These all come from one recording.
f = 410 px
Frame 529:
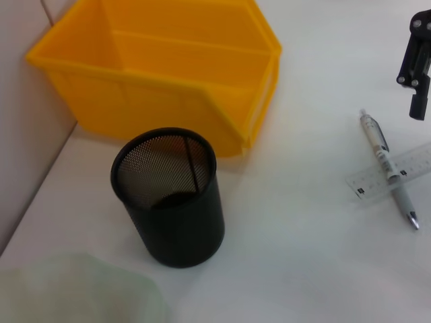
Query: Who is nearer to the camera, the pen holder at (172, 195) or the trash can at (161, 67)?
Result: pen holder
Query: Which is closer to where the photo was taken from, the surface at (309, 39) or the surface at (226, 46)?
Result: surface at (226, 46)
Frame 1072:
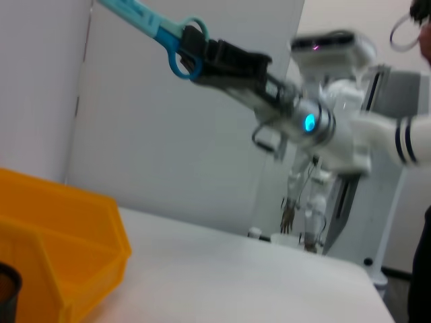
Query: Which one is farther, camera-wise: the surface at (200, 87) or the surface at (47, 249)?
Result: surface at (200, 87)
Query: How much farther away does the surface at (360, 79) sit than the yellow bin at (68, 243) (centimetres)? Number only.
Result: 157.0
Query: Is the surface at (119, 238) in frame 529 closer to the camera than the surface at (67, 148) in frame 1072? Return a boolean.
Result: true
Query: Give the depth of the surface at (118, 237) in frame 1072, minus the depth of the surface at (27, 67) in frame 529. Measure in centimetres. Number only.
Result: 7.7
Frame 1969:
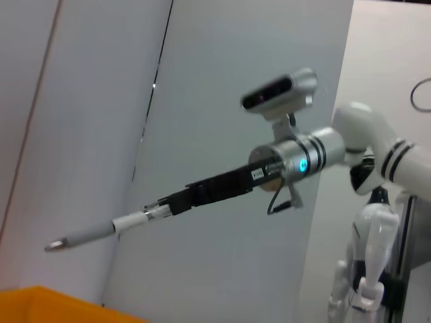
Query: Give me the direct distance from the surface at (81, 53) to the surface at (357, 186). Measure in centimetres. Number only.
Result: 177.8
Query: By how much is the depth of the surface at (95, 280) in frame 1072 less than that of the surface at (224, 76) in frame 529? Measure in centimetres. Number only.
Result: 8.0
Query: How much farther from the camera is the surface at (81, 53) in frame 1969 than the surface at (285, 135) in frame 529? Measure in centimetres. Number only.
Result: 15.1
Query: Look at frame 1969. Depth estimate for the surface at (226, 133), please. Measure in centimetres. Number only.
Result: 89.3
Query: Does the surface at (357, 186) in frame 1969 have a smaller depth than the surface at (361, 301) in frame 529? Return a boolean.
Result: false
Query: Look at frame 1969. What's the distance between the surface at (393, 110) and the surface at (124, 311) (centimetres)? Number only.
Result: 206.9
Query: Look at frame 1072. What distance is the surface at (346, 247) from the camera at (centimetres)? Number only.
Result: 200.9
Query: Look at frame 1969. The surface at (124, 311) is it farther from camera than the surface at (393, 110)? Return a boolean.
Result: false
